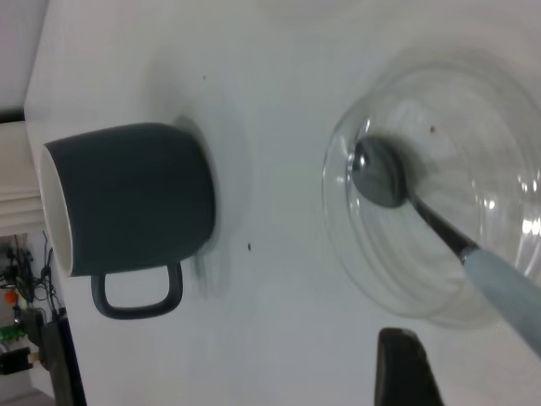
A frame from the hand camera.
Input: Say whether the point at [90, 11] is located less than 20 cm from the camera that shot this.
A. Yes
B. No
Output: B
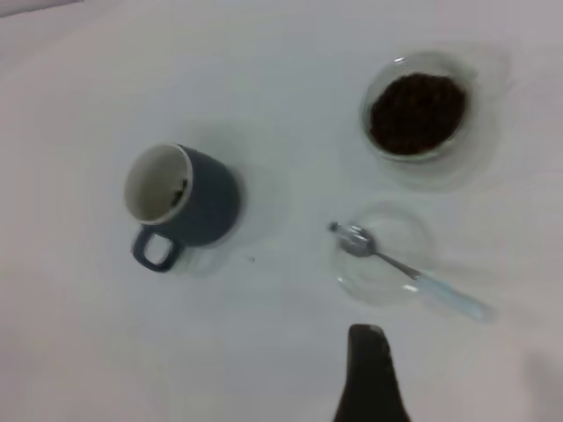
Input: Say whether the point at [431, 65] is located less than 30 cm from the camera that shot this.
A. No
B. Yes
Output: A
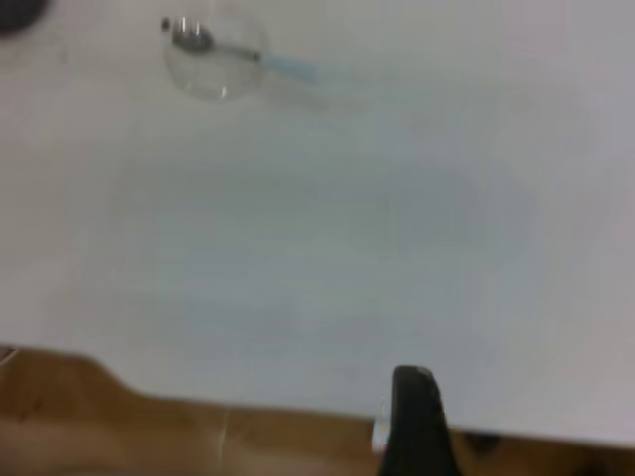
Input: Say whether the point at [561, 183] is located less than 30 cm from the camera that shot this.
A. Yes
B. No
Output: B
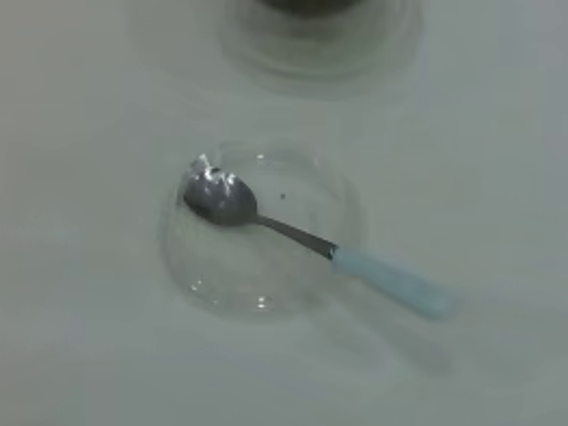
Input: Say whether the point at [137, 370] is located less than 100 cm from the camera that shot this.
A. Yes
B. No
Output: A
